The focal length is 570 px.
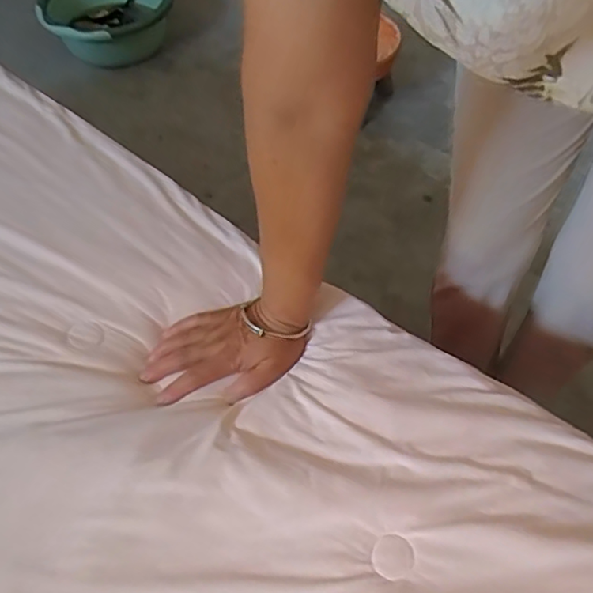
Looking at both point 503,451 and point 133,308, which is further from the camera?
point 133,308

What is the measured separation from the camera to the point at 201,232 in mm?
639

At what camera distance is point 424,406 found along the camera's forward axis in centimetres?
50.1

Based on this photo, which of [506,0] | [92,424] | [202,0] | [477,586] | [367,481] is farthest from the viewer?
[202,0]

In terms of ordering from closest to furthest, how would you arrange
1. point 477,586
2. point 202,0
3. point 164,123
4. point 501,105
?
1. point 477,586
2. point 501,105
3. point 164,123
4. point 202,0

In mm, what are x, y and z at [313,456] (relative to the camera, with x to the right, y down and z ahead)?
(14, 135, 469)

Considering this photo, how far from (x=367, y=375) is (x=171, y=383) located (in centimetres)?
19.2

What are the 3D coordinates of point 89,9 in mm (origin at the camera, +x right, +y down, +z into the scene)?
(-584, -812, 1711)

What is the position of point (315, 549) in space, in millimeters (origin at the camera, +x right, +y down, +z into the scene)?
(14, 196, 427)

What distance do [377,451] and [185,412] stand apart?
0.180 m

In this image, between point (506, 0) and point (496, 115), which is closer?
point (506, 0)

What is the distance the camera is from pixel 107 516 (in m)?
0.445

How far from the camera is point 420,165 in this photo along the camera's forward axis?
1449mm

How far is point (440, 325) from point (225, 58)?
47.00 inches

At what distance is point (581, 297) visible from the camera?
25.26 inches

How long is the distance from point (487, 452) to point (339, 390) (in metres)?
0.139

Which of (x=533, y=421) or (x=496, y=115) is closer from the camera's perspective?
(x=533, y=421)

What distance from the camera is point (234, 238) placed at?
640 millimetres

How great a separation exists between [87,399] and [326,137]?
0.326 meters

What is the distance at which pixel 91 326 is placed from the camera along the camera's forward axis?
58.6 cm

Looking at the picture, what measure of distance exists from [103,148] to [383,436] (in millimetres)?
490

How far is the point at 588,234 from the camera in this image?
616mm

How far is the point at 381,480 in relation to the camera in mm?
455
